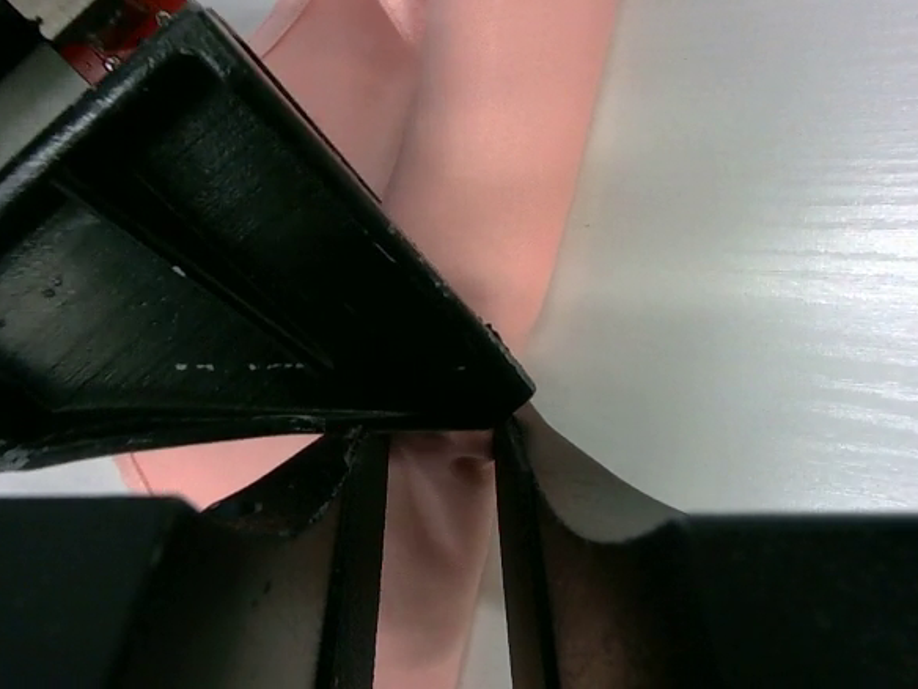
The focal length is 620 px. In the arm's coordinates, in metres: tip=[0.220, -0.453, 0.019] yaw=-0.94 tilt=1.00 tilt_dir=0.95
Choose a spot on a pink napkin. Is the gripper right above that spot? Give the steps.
Pink napkin: at (444, 55)
Spot straight below the gripper: (440, 391)
Gap right in the image: about 0.005 m
Gap up in the image: about 0.079 m
Image right, in the arm's axes = (cos(yaw), sin(yaw)) = (cos(-0.94), sin(-0.94)) = (0.590, -0.808)
Image up, in the arm's axes = (-sin(yaw), cos(yaw)) = (0.808, 0.590)
Move = gap right * image right + gap up * image up = 0.005 * (0.590, -0.808) + 0.079 * (0.808, 0.590) = (0.067, 0.043) m
New position = tip + move = (0.220, -0.453) + (0.067, 0.043) = (0.287, -0.410) m
Distance to move = sqrt(0.067^2 + 0.043^2) = 0.080 m
Lined up (within 0.02 m)? 0.080 >= 0.02, so no
